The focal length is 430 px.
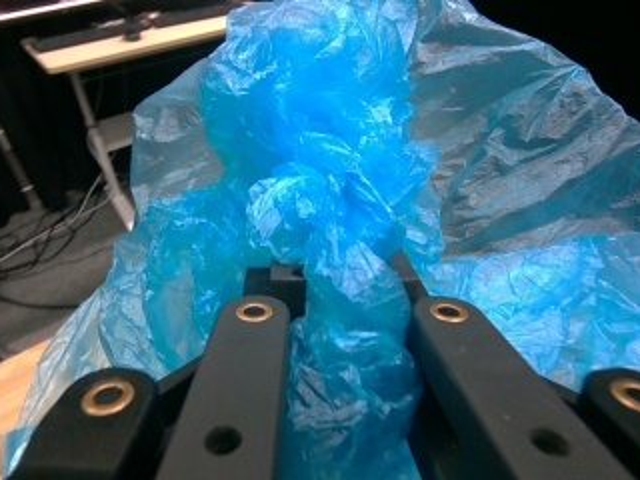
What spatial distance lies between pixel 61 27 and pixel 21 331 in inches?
46.36

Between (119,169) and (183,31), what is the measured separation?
0.87 metres

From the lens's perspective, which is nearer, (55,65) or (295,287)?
(295,287)

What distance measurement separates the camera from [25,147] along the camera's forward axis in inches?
71.00

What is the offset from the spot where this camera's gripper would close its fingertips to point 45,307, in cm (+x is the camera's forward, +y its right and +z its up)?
(137.3, -99.6, -23.6)

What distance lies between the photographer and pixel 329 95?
0.14 meters

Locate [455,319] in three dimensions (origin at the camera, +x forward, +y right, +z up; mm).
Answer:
(78, 24, -14)

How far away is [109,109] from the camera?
6.365ft

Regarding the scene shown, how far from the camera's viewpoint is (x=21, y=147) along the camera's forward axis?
1.80 meters

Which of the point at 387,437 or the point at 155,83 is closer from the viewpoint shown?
the point at 387,437

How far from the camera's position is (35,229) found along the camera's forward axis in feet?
6.14

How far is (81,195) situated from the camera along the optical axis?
81.31 inches

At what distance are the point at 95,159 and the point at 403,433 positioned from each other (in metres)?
2.28

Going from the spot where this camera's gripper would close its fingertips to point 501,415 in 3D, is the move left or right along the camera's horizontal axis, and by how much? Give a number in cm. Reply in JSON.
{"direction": "right", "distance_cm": 2.1}

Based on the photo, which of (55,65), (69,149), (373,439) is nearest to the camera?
(373,439)

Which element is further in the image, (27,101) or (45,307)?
(27,101)

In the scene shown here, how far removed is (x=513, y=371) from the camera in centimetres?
6.6

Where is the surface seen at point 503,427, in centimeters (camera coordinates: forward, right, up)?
(5.5, 2.3, -2.3)

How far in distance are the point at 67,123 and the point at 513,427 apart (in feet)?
7.39

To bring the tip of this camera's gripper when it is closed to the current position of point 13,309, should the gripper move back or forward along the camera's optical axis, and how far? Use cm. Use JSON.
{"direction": "forward", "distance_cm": 136.3}

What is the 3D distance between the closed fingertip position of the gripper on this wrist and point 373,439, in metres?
0.05

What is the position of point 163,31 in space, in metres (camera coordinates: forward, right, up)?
(1.628, -0.610, 0.811)

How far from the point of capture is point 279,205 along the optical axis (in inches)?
3.82

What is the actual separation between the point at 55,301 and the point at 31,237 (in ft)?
1.65

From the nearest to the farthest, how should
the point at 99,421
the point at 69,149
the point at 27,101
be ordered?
the point at 99,421 < the point at 27,101 < the point at 69,149

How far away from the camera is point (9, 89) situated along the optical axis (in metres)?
1.68
